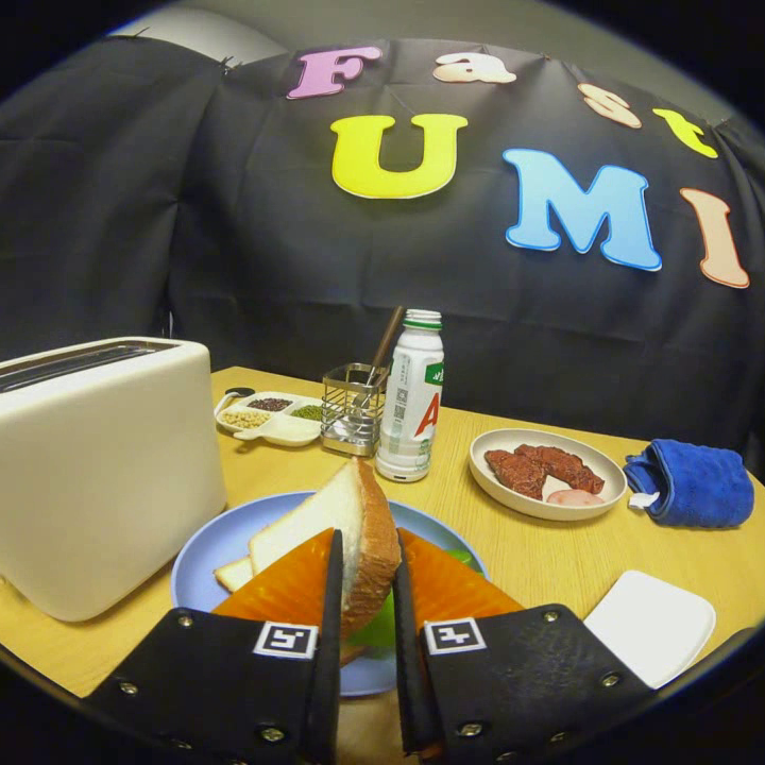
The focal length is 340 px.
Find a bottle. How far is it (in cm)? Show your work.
Location: (411, 398)
Endpoints: (387, 391), (440, 401)
Apparent size = sqrt((440 - 387)**2 + (401 - 391)**2) = 54 px
Actual size ~ 5.6 cm
Distance from the camera = focal length * actual size / apparent size = 340 * 5.6 / 54 = 35.3 cm
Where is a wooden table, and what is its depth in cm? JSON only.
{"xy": [548, 553], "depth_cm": 24.4}
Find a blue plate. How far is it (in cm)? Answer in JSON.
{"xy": [207, 553], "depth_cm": 19.1}
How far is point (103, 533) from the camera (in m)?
0.130
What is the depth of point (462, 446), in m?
0.476
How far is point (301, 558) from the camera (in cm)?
11.2
